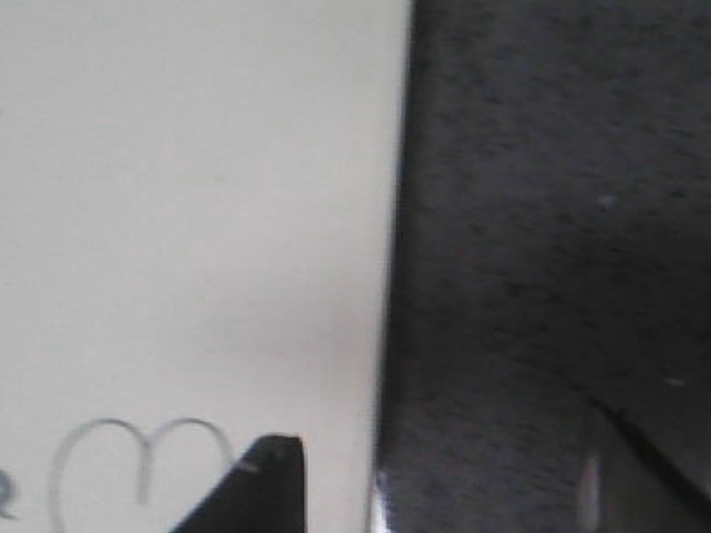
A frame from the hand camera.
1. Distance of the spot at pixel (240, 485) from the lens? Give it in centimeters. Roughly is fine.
10
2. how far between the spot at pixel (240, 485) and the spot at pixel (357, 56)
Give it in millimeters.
171
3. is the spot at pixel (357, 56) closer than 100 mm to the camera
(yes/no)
no
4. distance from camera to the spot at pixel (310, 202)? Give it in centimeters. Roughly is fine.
25
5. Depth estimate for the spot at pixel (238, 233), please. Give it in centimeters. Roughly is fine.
25
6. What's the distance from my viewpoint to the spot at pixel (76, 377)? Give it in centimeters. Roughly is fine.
25
